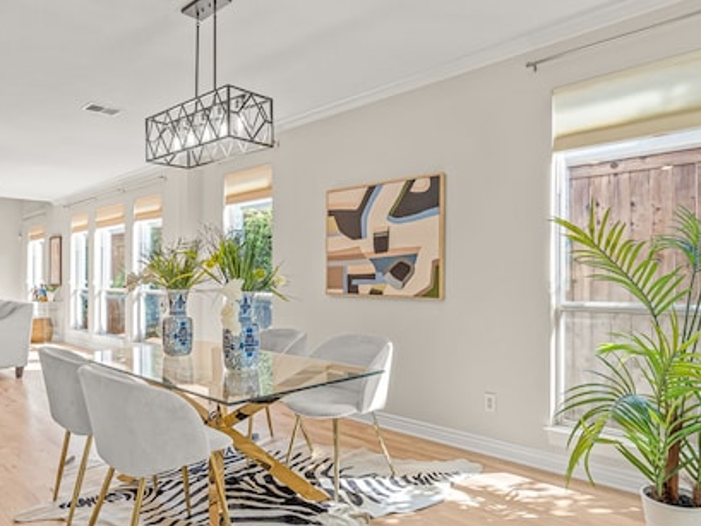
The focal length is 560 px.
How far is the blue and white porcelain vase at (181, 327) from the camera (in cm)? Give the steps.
Endpoints: (179, 291), (179, 355)
Physical span ≈ 35.6 cm
Span in pixels = 355 − 291 = 64 px
Depth = focal length × physical span ÷ span in pixels = 560 × 35.6 ÷ 64 = 311.5 cm
